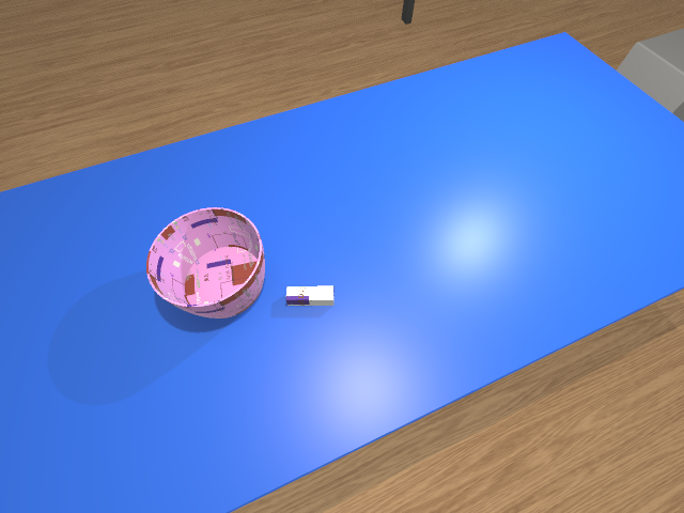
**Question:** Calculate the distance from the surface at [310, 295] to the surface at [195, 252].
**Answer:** 185 mm.

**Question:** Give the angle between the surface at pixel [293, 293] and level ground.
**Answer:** 0 deg.

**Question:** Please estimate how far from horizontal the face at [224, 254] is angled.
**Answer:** 0 deg.

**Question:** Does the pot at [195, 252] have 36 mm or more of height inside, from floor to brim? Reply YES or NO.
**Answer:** YES.

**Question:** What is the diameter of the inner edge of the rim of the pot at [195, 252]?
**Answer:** 136 mm.

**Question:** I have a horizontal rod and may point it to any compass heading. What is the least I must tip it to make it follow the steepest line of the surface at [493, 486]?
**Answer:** 0 deg.

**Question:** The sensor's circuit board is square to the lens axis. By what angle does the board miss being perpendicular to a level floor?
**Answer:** 61 deg.

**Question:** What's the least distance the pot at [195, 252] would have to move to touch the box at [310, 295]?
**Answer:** 33 mm.

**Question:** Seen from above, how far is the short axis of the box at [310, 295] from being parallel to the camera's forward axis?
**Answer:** 0 deg.

